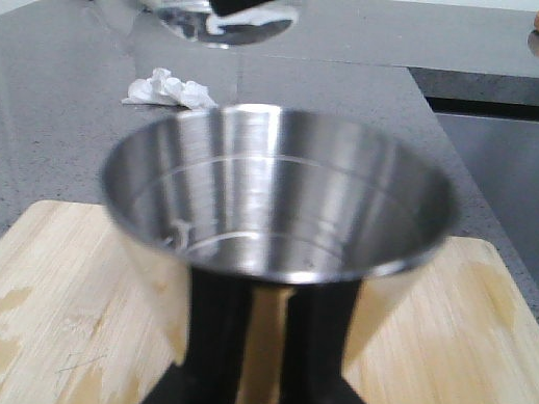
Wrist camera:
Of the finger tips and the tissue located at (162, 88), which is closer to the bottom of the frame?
the finger tips
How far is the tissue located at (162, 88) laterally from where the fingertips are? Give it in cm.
left by 8.1
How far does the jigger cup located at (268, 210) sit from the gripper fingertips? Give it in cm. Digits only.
4.4
